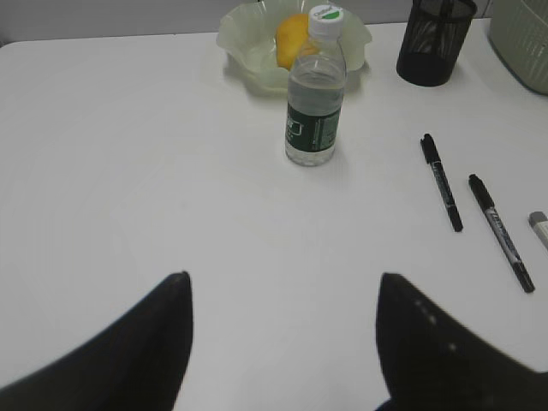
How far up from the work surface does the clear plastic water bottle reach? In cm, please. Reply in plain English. It stands 17.1 cm high.
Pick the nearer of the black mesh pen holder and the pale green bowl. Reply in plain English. The black mesh pen holder is the nearer one.
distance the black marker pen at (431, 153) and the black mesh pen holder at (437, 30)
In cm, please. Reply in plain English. I get 17.3 cm.
